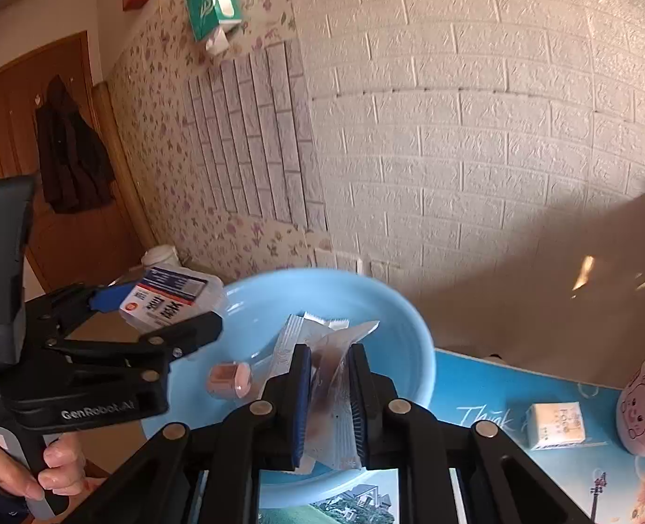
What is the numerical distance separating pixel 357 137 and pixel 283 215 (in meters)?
0.405

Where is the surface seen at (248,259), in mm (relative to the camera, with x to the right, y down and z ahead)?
(-332, -13, 1253)

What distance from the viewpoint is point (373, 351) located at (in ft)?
0.910

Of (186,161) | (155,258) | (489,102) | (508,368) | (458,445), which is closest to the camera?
(458,445)

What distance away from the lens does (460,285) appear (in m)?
0.700

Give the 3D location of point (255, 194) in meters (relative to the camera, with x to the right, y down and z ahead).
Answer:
(-0.243, -0.245, 0.996)

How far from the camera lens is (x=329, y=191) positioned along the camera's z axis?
0.805 metres

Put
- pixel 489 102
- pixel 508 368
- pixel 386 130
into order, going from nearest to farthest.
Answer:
pixel 508 368
pixel 489 102
pixel 386 130

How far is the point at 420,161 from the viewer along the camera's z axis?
0.604 meters

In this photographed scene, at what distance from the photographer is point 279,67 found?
26.13 inches

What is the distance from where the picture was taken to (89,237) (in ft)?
5.093

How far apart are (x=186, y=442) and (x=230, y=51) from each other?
1015 millimetres

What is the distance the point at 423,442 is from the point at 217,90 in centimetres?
108.2

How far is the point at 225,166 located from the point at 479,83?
0.902 m

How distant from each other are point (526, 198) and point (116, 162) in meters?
2.233

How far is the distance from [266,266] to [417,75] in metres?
0.917

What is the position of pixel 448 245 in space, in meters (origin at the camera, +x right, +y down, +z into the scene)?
(0.313, -0.044, 0.669)

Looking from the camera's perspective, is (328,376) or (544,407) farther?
(544,407)

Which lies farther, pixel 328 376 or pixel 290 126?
pixel 290 126

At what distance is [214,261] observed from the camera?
1463 mm

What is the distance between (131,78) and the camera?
3.593 ft

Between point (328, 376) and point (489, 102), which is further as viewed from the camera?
point (489, 102)

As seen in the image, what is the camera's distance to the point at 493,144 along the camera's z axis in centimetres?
48.2
